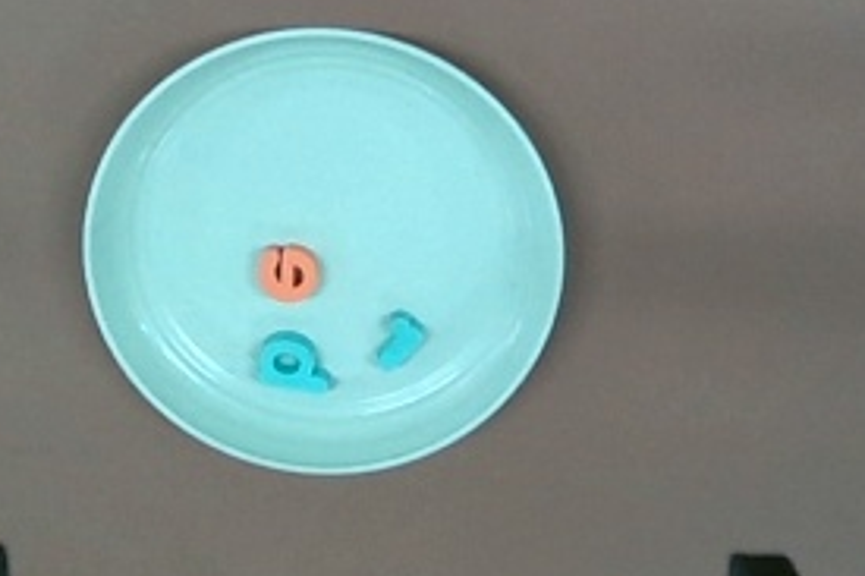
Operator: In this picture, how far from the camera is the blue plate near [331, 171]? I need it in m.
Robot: 0.516 metres
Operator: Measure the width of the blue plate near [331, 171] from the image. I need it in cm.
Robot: 19.7 centimetres
